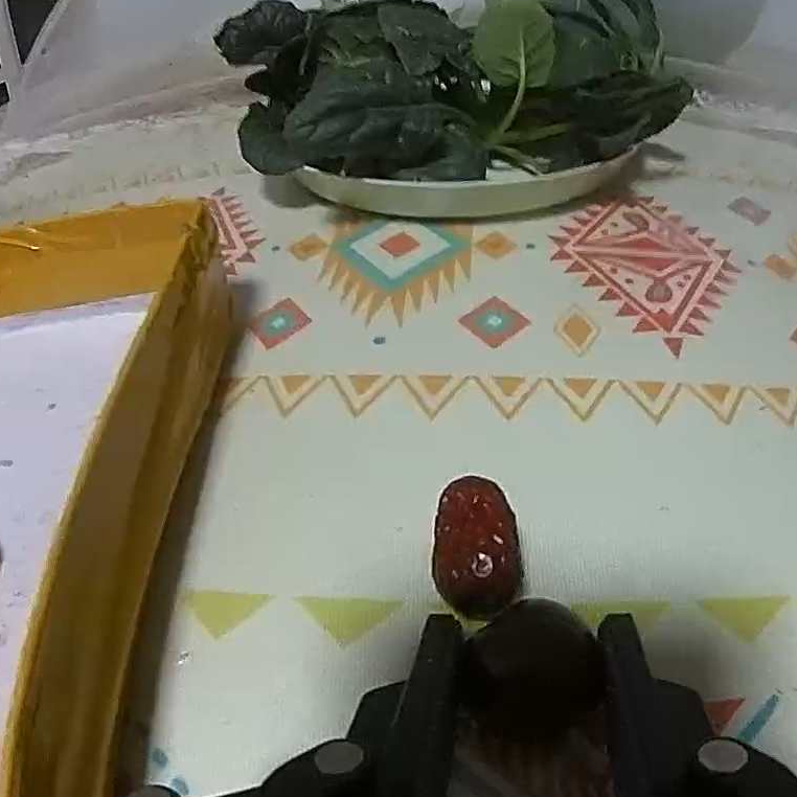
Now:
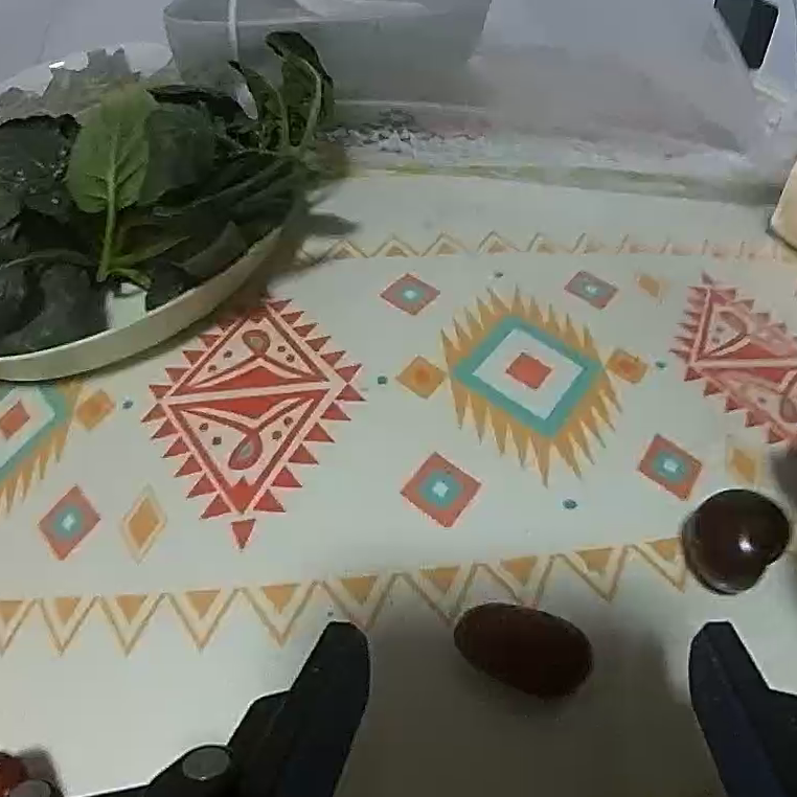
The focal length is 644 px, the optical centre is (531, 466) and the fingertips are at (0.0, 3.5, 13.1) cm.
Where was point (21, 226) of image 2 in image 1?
[437, 79]
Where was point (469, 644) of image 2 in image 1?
out of view
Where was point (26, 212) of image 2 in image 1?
[443, 68]
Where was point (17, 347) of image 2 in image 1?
[419, 180]
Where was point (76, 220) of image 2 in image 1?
[478, 90]
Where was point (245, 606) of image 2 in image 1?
[690, 396]
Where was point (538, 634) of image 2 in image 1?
out of view
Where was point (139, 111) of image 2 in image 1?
[538, 15]
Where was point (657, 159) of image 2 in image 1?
out of view
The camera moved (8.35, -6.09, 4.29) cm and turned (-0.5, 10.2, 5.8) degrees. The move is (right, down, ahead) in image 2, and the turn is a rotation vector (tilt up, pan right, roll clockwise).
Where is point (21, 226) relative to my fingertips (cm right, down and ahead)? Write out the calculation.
Same point in image 1: (437, 79)
Lens distortion: too large to triangulate
Depth by eye ≈ 15.2 cm
Right of the camera ≈ -16.9 cm
Down from the camera ≈ -8.0 cm
From the fingertips = (right, down, depth) − fingertips = (-16.9, -8.0, 15.2) − (0.0, 3.5, 13.1) = (-16.9, -11.5, 2.1) cm
If I closed now, would that point be between the fingertips? no
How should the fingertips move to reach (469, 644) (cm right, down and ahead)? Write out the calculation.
Same point in image 1: out of view, so can't triangulate
Depth by eye ≈ 14.4 cm
Right of the camera = (x − centre x) × depth / focal length = (469 − 531) × 14.4 / 644 = -1.4 cm
Down from the camera = (y − centre y) × depth / focal length = (644 − 466) × 14.4 / 644 = 4.0 cm
From the fingertips = (right, down, depth) − fingertips = (-1.4, 4.0, 14.4) − (0.0, 3.5, 13.1) = (-1.4, 0.5, 1.3) cm
If I closed now, would that point be between the fingertips? maybe
